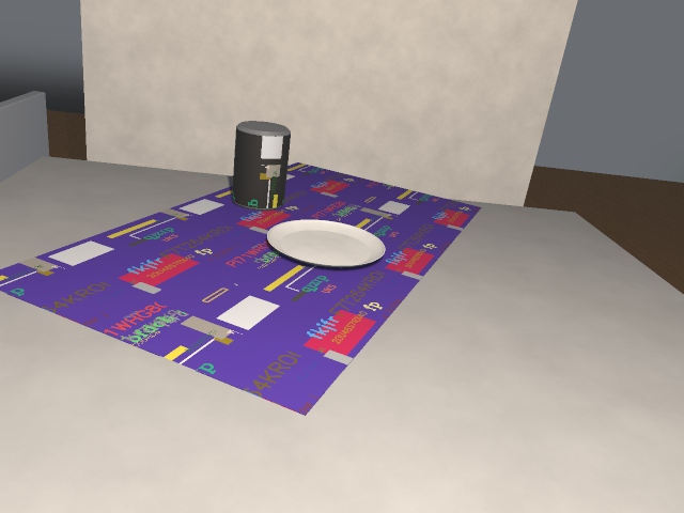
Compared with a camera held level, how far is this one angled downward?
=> about 23 degrees
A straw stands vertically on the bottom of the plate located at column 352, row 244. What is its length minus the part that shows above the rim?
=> about 0.8 cm
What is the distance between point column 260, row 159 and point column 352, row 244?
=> about 17.1 cm
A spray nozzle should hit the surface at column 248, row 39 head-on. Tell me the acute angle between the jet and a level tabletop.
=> about 0 degrees
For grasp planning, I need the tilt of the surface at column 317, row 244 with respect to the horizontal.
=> about 0 degrees
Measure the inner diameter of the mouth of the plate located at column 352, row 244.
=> about 14.1 cm
